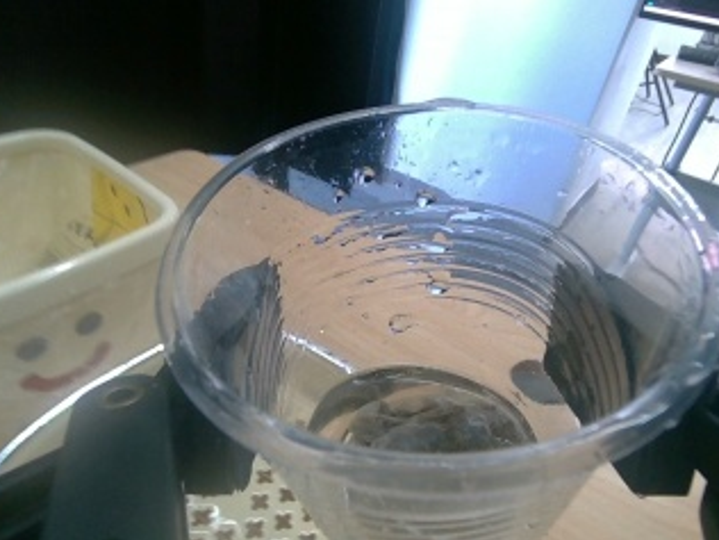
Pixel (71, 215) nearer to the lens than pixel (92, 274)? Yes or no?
No
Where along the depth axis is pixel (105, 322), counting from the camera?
26.6 centimetres
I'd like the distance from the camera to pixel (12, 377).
23.9 centimetres
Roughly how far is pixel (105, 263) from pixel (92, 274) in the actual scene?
0.8 centimetres
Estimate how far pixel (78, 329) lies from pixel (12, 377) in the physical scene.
3.4 centimetres
